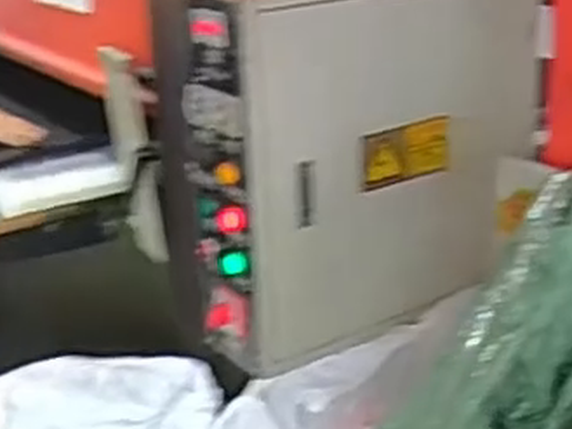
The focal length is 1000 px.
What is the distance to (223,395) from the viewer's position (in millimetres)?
1438

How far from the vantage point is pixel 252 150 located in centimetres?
118.0

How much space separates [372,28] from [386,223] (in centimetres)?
27.1

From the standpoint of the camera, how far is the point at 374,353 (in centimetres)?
136.4

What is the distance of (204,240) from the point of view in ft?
4.286

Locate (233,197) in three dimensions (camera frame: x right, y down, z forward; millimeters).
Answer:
(-63, -21, 1220)

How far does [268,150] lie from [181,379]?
396mm

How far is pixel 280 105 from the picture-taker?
118.5cm

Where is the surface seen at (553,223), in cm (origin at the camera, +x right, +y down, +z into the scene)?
(22.3, 0.7, 82.2)

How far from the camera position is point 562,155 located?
908mm

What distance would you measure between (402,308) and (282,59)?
1.371ft

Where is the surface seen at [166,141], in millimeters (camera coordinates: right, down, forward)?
(-162, -99, 1368)

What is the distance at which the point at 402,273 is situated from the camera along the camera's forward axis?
4.512 ft

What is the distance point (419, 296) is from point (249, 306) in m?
0.258

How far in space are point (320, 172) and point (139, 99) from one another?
1.014ft

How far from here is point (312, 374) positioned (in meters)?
1.385

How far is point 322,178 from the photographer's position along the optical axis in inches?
49.43
